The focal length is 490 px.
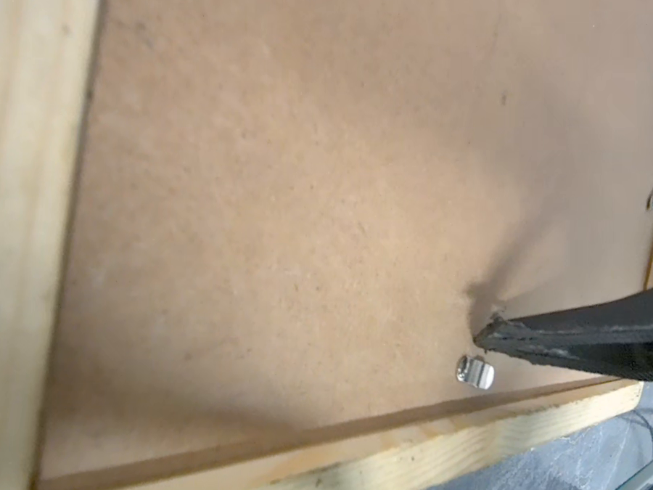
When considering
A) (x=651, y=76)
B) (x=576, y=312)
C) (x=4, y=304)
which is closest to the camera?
(x=4, y=304)

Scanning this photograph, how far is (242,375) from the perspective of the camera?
3.57 inches

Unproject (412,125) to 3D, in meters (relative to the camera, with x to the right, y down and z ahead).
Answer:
(0.019, -0.025, 0.111)

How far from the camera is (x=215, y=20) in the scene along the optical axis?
0.257 ft

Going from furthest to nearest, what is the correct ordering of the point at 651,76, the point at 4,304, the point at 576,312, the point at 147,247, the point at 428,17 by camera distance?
the point at 651,76 > the point at 576,312 > the point at 428,17 > the point at 147,247 > the point at 4,304

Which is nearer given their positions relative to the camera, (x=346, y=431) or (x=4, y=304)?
(x=4, y=304)

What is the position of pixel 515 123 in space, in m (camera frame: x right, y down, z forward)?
(0.054, -0.032, 0.141)

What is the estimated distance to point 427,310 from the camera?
0.128 meters

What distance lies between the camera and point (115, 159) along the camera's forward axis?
2.78 inches

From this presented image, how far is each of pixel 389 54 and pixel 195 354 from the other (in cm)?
6.8

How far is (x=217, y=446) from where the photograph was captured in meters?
0.089

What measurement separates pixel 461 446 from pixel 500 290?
47mm

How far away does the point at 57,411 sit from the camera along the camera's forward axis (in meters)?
0.069

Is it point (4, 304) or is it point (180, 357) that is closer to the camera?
point (4, 304)

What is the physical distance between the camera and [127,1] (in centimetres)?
6.9

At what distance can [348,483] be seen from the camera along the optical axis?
4.07 inches

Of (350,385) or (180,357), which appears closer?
(180,357)

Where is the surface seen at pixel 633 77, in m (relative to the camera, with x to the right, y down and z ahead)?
(0.124, -0.063, 0.201)

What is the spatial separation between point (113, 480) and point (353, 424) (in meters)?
0.056

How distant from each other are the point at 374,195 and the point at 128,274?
0.178 feet

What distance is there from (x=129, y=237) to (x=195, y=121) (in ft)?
0.065

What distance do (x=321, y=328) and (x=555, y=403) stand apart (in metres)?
0.132

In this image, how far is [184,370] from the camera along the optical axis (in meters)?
0.083
